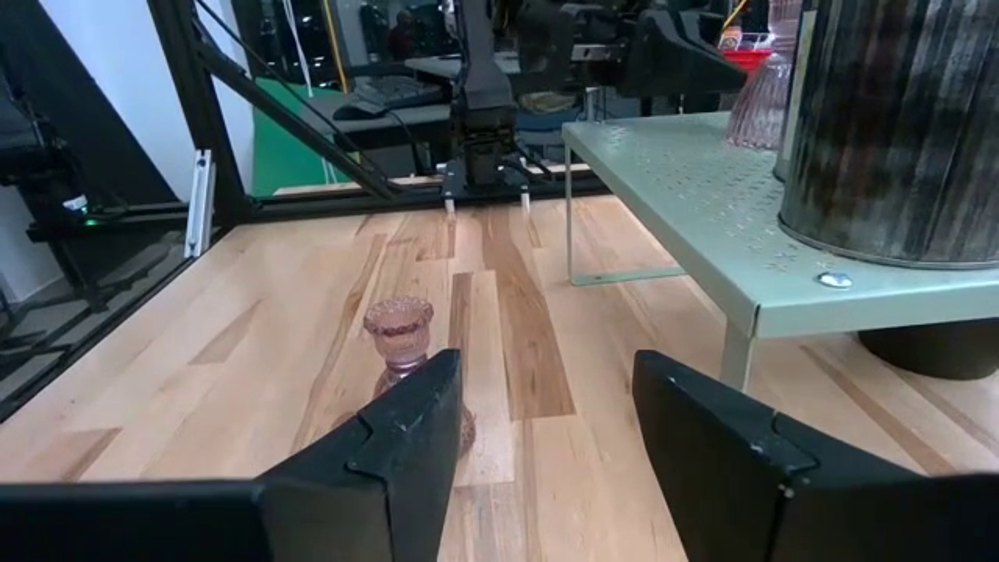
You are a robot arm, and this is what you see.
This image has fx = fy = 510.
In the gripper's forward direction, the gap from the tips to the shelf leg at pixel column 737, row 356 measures 49 millimetres.
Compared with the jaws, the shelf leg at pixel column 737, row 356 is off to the right.
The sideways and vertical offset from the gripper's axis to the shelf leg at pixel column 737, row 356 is 63 millimetres right and 23 millimetres down.
